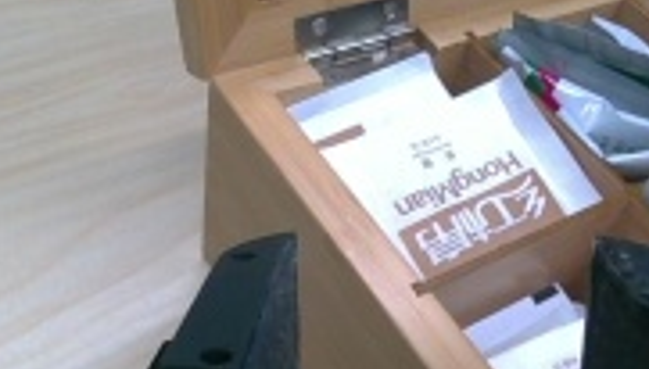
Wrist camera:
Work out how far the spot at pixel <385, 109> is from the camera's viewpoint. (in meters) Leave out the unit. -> 0.215
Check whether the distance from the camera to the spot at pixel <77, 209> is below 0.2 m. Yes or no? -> No.
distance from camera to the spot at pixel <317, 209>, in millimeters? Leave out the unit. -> 178
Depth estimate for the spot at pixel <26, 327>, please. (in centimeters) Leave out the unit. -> 23.1
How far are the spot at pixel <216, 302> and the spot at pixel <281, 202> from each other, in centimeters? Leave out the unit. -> 10.3
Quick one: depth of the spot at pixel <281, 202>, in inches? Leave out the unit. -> 7.5
